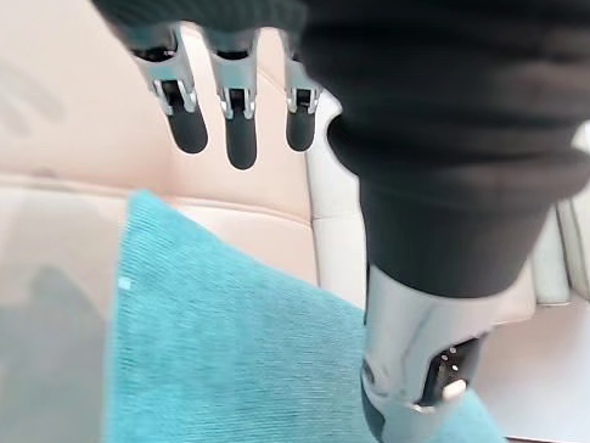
the teal cloth located at [269, 415] depth estimate: 16 centimeters
distance from camera to the spot at pixel [520, 200]: 6 centimeters
the spot at pixel [454, 195] z distance from camera: 6 centimeters
depth of the spot at pixel [118, 21]: 9 centimeters
